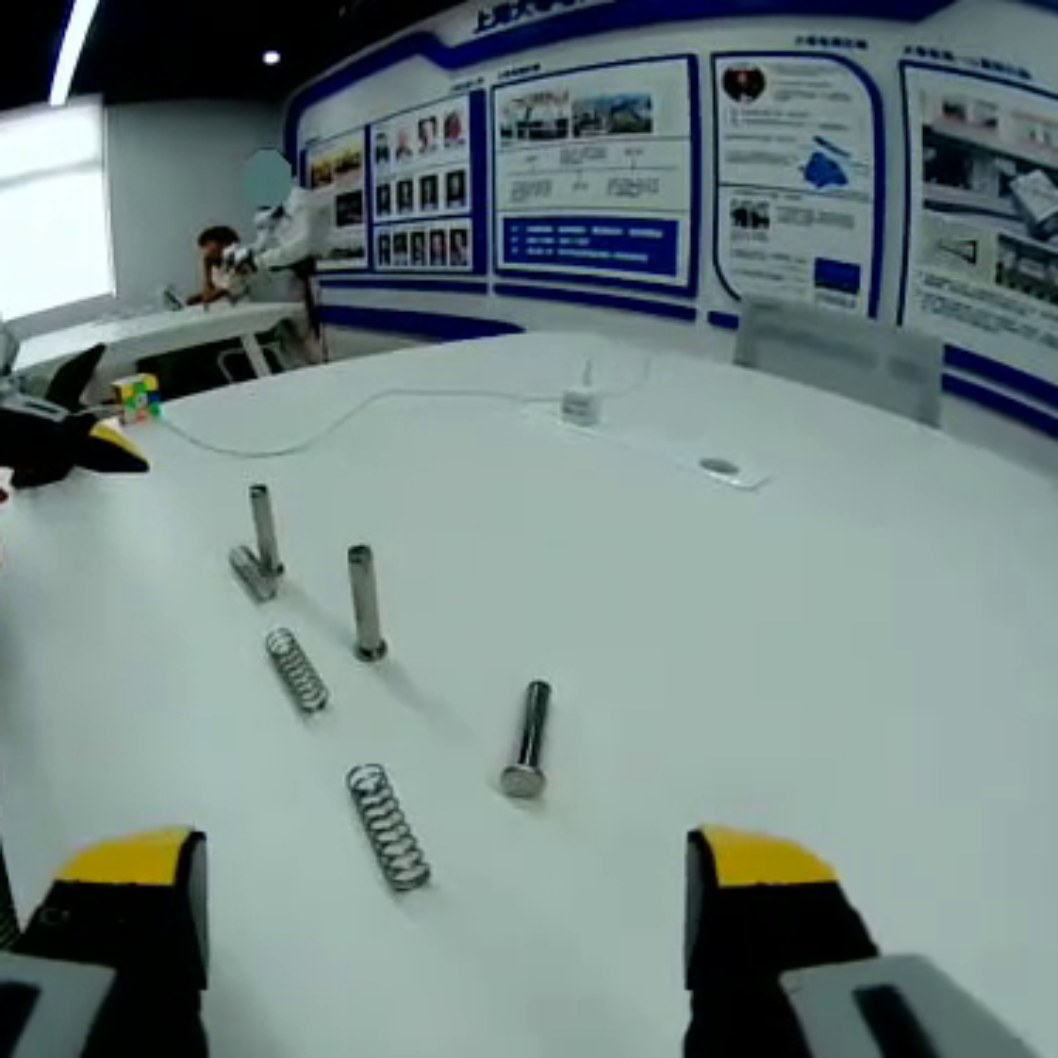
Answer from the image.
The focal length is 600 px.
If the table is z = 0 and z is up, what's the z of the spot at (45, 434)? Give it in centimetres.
It's 10.9 centimeters up.
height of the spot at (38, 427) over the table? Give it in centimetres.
It's 11.4 centimeters up.
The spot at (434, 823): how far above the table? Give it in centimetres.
It's 0.0 centimeters up.
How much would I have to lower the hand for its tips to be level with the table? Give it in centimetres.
I'd estimate 7.2 centimeters.
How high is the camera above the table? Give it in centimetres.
The camera is at 18.8 centimeters.
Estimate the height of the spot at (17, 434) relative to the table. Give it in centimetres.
Its height is 11.2 centimeters.
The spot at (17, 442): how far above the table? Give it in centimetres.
It's 10.8 centimeters up.
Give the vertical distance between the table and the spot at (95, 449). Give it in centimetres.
It's 9.1 centimeters up.
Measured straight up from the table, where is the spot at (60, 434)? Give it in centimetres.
It's 10.6 centimeters up.
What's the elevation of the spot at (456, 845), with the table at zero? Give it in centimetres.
It's 0.0 centimeters up.
